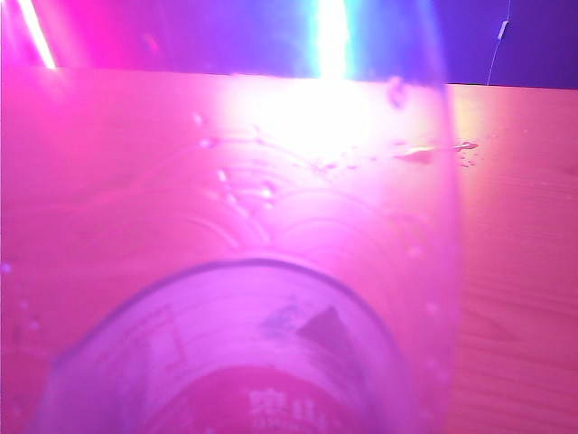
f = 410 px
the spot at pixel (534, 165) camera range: 0.35 m
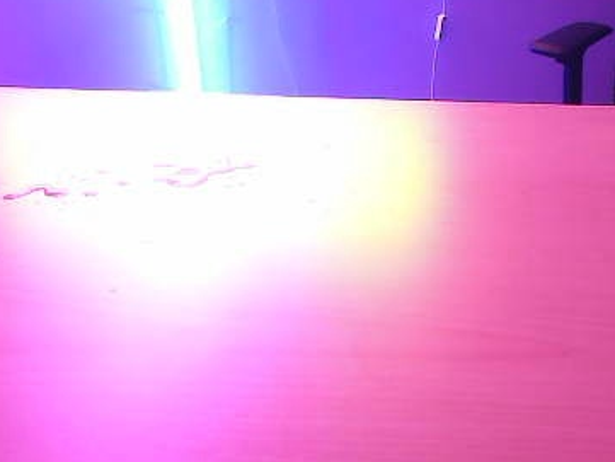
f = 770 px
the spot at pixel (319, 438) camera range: 0.33 m
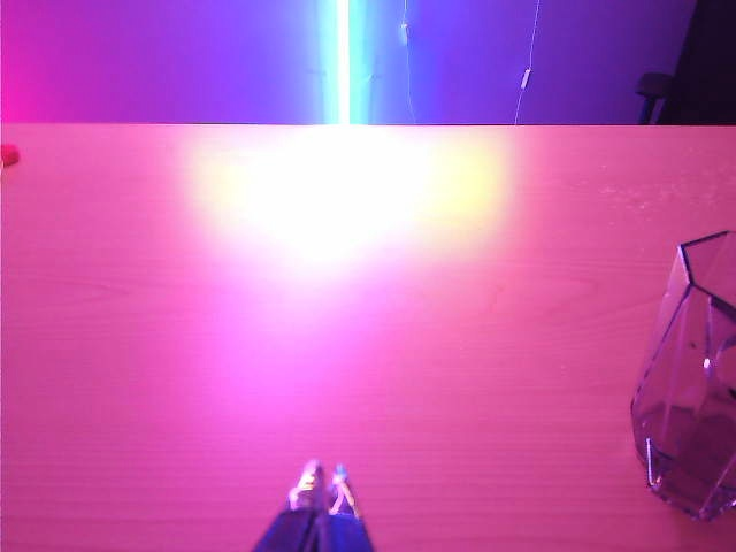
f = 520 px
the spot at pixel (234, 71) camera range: 1.67 m
